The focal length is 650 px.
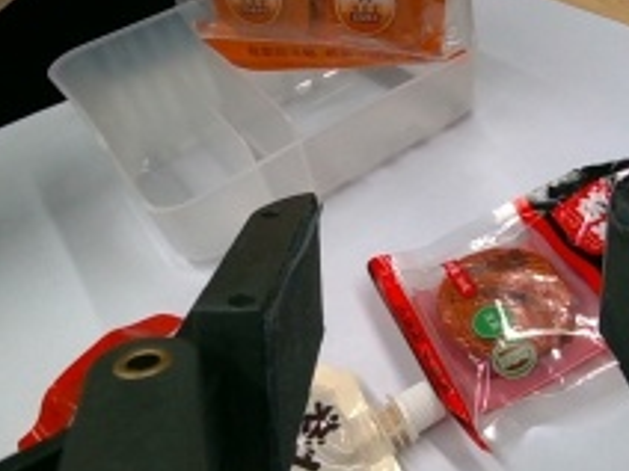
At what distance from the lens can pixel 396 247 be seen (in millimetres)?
350

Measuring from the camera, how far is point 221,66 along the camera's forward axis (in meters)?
0.423

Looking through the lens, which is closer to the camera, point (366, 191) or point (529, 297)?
point (529, 297)

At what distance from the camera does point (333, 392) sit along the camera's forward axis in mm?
283

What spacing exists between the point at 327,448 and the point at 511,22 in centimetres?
37.7

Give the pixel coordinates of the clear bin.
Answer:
(226, 119)

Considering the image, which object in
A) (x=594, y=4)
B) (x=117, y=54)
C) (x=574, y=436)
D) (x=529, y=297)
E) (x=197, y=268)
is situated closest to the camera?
(x=574, y=436)

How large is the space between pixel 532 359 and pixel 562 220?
0.280ft

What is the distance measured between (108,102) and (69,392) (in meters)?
0.198

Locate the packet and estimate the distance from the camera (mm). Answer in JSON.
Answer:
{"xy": [505, 309], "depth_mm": 274}

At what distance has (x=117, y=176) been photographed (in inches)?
18.46

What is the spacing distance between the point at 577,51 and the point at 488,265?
235 mm

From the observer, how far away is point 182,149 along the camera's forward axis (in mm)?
464

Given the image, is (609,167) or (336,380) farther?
(609,167)

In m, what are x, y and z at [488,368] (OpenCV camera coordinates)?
(0.073, 0.056, 0.265)

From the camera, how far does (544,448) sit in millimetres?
250

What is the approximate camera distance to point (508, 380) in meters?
0.261

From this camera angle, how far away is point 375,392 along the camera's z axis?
0.950 feet

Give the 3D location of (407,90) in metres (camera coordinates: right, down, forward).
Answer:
(0.055, -0.085, 0.371)
